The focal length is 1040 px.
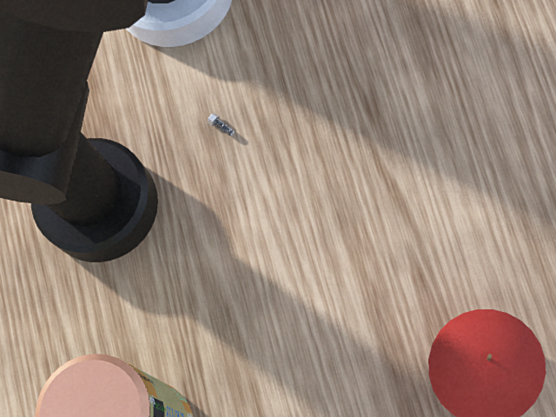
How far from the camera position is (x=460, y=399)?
0.621 meters

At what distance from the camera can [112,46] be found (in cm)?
78.8

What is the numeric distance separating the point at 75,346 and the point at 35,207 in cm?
10.0

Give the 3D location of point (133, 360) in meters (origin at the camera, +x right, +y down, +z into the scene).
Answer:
(-0.099, 0.104, 0.715)

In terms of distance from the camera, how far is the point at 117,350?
718 mm

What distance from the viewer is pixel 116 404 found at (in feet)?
1.912

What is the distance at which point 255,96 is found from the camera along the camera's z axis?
759 mm

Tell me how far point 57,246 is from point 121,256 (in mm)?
45

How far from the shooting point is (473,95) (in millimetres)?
735

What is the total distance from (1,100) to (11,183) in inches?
3.95

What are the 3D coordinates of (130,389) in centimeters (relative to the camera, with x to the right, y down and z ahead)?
(-8.2, 10.1, 58.4)

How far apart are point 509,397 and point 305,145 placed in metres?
0.235

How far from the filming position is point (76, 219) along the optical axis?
2.281ft

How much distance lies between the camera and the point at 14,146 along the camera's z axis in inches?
21.93

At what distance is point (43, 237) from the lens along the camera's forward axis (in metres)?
0.751

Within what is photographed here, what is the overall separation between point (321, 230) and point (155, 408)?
188 mm

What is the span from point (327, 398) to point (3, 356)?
0.228 m

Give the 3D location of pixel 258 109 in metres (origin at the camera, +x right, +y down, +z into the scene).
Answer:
(-0.014, -0.072, 0.756)
